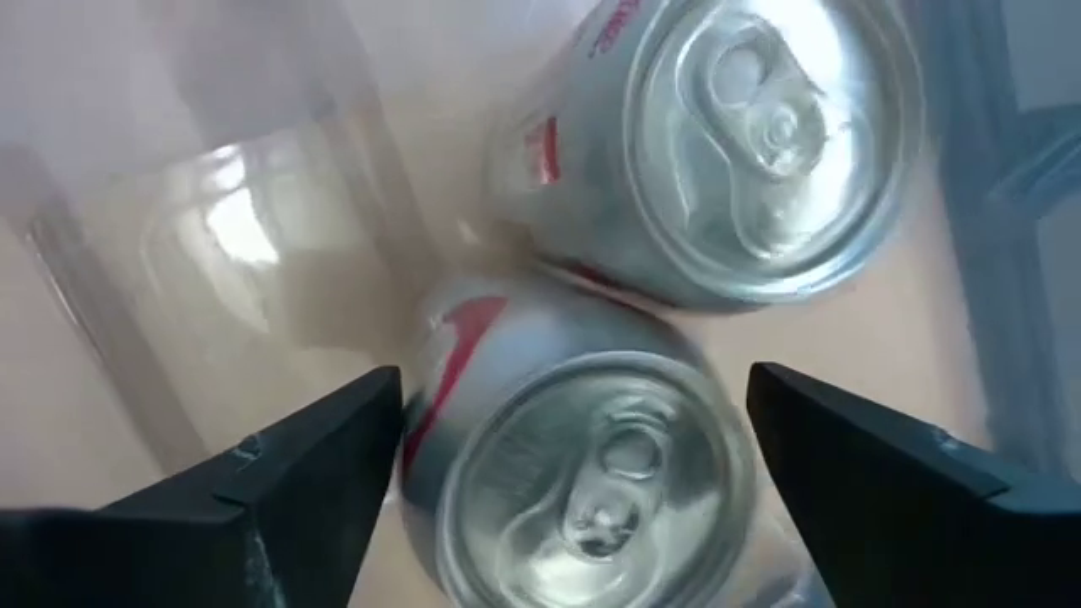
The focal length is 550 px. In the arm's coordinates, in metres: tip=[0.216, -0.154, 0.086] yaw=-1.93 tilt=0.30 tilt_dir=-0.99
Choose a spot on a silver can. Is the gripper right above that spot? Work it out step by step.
Silver can: pixel (581, 465)
Spot straight below the gripper: (591, 396)
Error right in the picture ≈ -0.006 m
Error up in the picture ≈ -0.007 m
Picture right, in the arm's axes = (cos(yaw), sin(yaw)) = (cos(-1.93), sin(-1.93)) = (-0.352, -0.936)
Picture up, in the arm's axes = (-sin(yaw), cos(yaw)) = (0.936, -0.352)
Move = error right * picture right + error up * picture up = -0.006 * (-0.352, -0.936) + (-0.007) * (0.936, -0.352) = (-0.004, 0.008) m
Target = tip + move = (0.216, -0.154) + (-0.004, 0.008) = (0.212, -0.146) m
Length of the move = sqrt((-0.004)^2 + 0.008^2) = 0.009 m
Lined up (within 0.02 m)? 0.009 < 0.02, so yes
